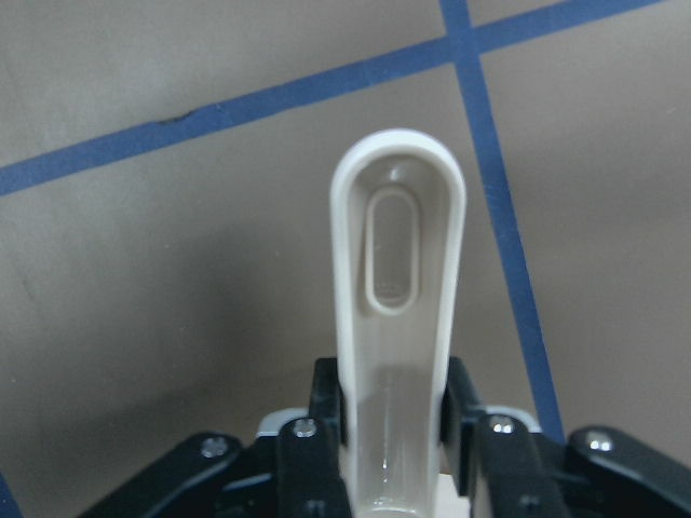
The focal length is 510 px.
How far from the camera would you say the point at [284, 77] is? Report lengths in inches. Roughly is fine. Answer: 7
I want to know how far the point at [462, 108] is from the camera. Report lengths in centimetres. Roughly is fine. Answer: 19
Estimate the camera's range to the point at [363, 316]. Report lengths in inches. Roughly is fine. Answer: 6
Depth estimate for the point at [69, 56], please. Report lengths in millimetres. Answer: 183
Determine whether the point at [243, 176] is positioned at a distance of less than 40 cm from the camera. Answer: yep
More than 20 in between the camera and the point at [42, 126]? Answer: nope
